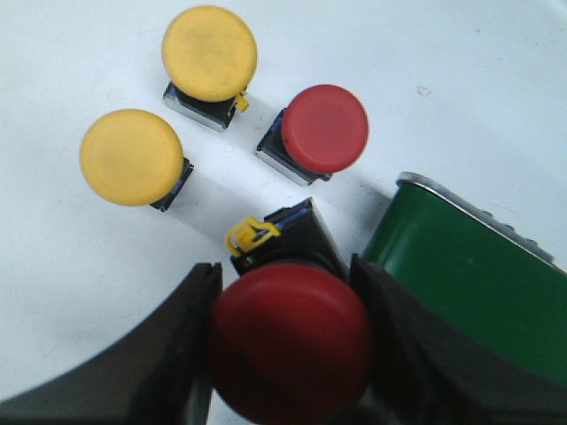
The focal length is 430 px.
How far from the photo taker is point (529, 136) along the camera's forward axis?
29.0 centimetres

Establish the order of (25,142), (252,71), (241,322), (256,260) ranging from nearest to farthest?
(241,322) → (256,260) → (252,71) → (25,142)

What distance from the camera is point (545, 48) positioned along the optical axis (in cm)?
29.5

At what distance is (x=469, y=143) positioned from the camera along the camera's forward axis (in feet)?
0.923

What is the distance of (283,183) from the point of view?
0.258 m

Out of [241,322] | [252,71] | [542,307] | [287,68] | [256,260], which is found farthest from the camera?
[287,68]

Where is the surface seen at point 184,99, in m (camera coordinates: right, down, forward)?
(-0.050, -0.047, 0.217)

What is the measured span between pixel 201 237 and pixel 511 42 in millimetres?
237

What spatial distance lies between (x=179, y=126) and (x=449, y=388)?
0.693 feet

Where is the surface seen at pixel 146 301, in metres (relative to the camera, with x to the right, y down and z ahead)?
(-0.076, 0.060, 0.240)

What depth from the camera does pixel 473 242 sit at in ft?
0.662

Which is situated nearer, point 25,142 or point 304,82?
point 25,142

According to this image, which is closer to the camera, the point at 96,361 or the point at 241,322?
the point at 96,361

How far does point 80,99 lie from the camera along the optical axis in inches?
9.37

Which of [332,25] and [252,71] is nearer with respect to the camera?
[252,71]

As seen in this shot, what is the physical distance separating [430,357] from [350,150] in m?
0.123

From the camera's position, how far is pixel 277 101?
0.851 feet

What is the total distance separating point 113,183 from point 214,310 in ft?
0.292

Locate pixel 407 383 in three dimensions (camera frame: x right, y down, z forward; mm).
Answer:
(23, 35, 81)

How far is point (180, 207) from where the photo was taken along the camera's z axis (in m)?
0.246

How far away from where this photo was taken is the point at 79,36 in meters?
0.239

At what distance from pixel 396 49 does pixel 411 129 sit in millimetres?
51

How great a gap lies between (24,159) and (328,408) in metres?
0.211
